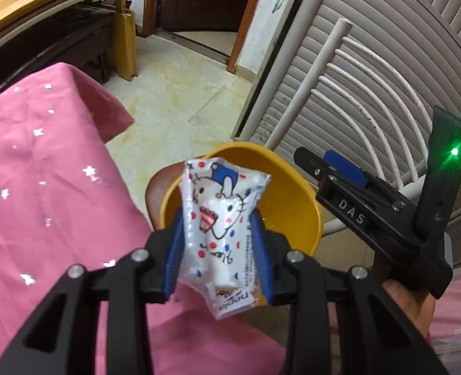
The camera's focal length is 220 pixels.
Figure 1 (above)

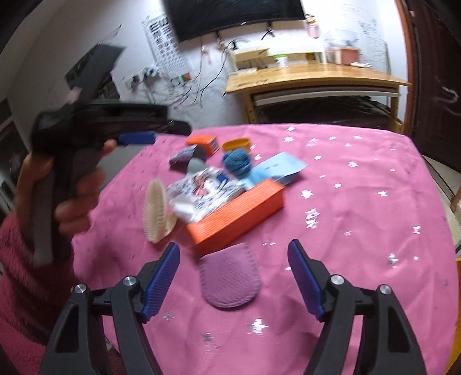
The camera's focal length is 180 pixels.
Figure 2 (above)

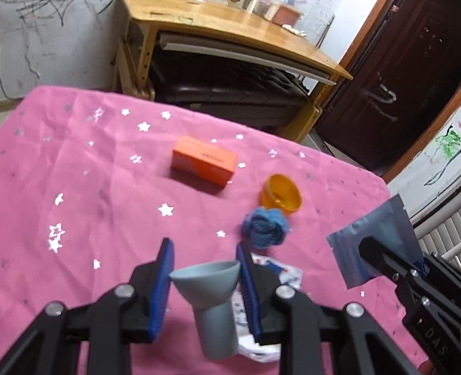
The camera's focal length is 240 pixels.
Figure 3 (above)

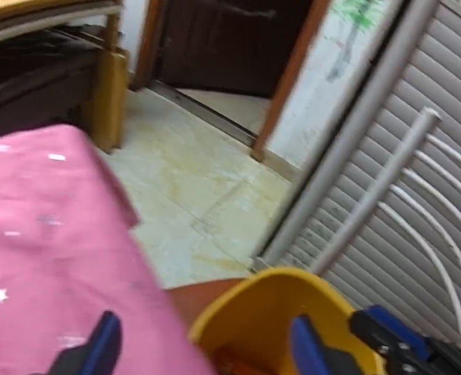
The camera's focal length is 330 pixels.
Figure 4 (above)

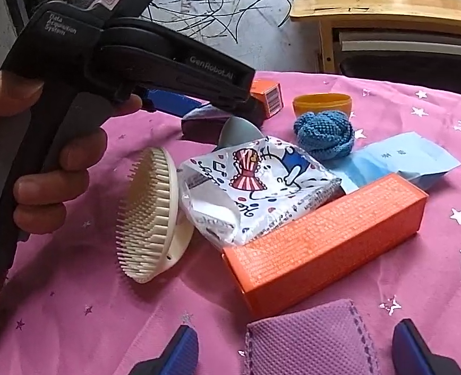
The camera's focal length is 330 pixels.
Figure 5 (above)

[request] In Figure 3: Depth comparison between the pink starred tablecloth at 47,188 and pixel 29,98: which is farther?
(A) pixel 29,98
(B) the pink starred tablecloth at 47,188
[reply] A
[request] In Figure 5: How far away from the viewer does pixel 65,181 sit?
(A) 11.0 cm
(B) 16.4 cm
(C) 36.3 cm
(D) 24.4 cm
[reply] B
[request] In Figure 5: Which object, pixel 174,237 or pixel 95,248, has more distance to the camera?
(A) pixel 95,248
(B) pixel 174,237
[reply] A
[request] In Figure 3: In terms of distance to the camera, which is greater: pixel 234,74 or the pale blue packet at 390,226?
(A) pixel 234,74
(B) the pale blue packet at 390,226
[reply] A
